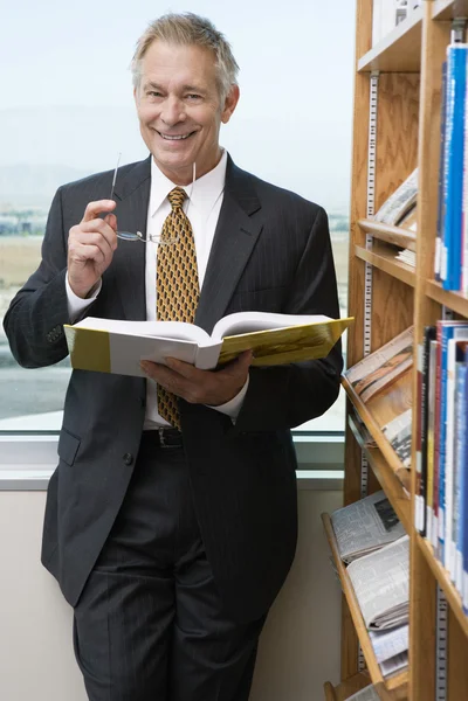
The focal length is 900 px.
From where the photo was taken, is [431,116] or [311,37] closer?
[431,116]

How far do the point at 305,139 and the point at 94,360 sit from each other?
1154 millimetres

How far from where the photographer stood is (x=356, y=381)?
199 cm

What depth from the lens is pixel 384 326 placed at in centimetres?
211

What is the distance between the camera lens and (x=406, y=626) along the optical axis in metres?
1.50

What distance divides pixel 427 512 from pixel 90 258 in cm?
78

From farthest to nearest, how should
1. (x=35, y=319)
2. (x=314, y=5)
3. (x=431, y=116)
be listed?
(x=314, y=5)
(x=35, y=319)
(x=431, y=116)

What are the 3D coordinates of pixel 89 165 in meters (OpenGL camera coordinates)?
(-0.39, 0.51, -2.45)

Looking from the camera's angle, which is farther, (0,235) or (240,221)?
(0,235)

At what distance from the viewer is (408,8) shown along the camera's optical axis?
5.82ft

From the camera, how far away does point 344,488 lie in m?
2.24

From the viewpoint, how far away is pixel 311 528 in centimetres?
235

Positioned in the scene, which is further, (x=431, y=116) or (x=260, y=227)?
(x=260, y=227)

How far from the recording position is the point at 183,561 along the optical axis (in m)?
1.90

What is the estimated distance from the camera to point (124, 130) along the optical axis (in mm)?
2436

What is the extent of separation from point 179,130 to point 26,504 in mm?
1053

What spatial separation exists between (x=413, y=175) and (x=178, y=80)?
508 mm

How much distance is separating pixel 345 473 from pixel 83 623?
73 centimetres

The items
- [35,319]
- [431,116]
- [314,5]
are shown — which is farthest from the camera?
[314,5]

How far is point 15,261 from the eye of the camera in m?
2.46

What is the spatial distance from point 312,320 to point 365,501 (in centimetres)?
78

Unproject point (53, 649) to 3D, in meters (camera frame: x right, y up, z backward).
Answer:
(-0.47, -0.78, -2.33)

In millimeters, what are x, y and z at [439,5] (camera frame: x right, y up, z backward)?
(265, 445, -1157)
